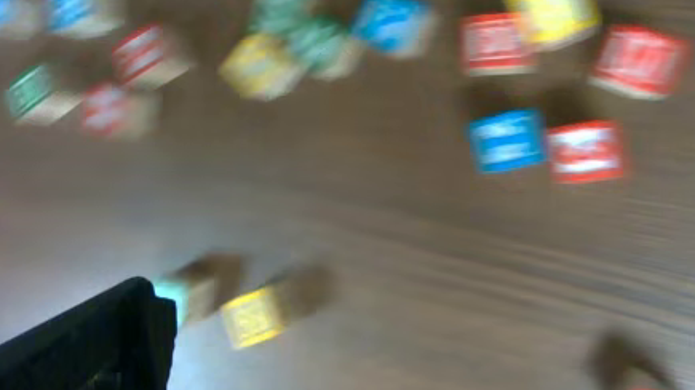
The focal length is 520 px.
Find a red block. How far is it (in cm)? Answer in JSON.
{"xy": [499, 53], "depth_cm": 29.6}
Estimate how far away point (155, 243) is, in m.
0.388
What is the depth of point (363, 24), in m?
0.319
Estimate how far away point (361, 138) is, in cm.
34.8
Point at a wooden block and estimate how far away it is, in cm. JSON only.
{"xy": [552, 3], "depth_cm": 28.8}
